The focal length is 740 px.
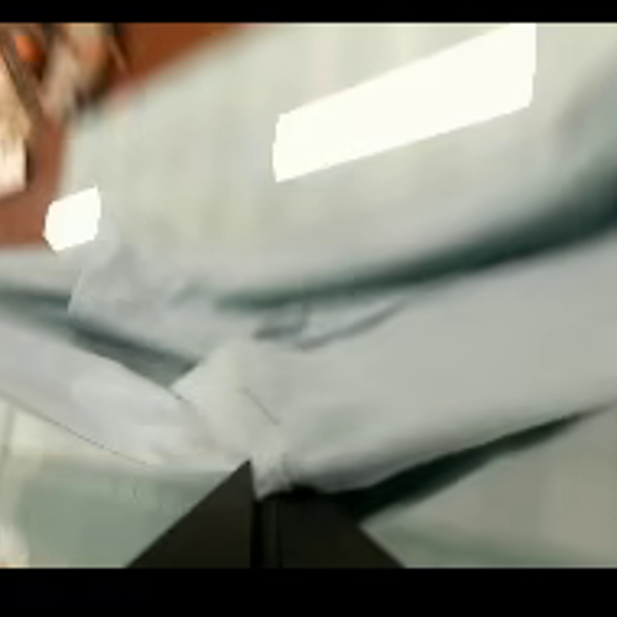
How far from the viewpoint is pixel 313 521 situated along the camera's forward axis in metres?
0.151

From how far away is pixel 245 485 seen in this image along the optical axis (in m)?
0.177

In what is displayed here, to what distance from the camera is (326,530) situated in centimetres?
14.6

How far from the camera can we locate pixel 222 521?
14.9 centimetres
